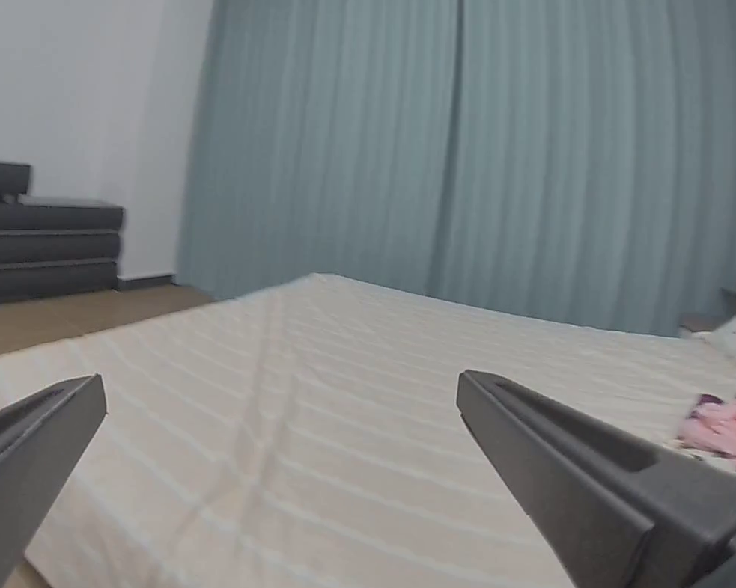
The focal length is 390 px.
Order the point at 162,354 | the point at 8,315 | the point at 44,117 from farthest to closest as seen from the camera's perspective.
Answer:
the point at 44,117 > the point at 8,315 > the point at 162,354

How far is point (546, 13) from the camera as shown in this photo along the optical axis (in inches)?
61.01

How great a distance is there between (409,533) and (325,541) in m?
0.10

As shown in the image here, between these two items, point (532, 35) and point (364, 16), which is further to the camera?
point (364, 16)

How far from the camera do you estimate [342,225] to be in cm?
208.6

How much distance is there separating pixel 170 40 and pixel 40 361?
2.27 m

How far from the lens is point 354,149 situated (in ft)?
6.51

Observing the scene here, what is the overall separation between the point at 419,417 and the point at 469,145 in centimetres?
146.5

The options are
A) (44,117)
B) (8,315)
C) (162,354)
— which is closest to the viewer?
(162,354)

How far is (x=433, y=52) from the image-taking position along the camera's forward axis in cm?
175.6

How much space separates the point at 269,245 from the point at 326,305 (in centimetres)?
106.5

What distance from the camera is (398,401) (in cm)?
78.9

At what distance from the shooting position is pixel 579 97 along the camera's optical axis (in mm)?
1604

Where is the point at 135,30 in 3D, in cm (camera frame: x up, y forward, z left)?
(166.1, 180.7, 146.5)

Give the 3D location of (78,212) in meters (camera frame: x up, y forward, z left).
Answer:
(0.387, 1.769, 1.616)

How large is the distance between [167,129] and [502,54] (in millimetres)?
2031

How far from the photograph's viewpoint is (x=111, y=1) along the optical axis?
1.66m

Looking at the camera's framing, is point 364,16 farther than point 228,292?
No

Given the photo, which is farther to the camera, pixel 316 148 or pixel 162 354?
pixel 316 148

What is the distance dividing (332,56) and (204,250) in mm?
1497

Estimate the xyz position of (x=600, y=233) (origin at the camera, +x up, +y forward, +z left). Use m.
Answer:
(0.226, 1.706, -1.078)

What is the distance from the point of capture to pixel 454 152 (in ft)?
6.08

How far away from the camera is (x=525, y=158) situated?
1743 mm
